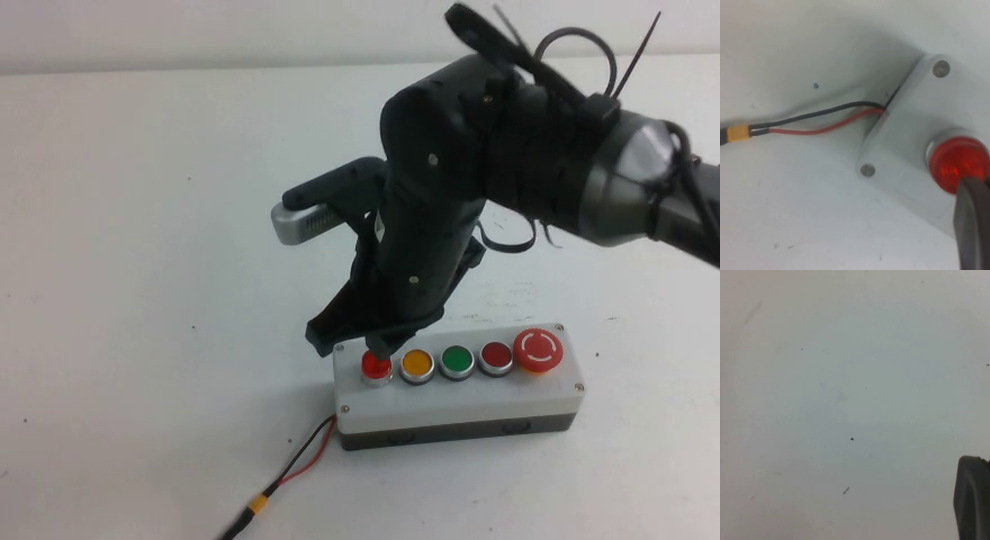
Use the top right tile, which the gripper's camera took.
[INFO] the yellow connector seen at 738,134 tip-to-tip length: 0.016 m
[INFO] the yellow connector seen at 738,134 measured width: 0.011 m
